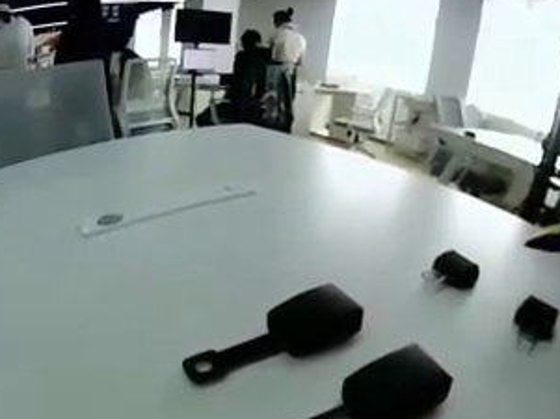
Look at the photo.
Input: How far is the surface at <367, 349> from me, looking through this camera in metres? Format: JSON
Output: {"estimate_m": 0.322}
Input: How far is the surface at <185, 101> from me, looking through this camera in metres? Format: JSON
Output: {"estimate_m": 3.387}
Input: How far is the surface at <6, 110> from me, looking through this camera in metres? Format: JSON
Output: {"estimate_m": 0.896}
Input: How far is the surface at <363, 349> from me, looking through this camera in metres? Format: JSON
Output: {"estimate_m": 0.321}
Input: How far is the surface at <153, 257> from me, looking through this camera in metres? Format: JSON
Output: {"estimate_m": 0.442}
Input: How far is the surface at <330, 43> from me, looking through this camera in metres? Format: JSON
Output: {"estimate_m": 4.859}
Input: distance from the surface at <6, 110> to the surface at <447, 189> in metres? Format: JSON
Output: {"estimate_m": 1.157}
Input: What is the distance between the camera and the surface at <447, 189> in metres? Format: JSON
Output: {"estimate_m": 0.827}
